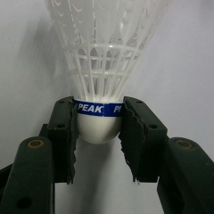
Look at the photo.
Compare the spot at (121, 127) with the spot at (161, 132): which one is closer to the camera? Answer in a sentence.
The nearer one is the spot at (161, 132).

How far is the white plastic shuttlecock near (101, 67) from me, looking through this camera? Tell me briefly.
8.4 centimeters from the camera.

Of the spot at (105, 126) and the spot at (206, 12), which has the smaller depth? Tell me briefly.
Closer: the spot at (105, 126)

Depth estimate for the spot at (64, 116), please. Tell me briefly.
Somewhere near 8.0 centimeters.

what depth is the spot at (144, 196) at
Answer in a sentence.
It's roughly 12.3 centimeters from the lens.

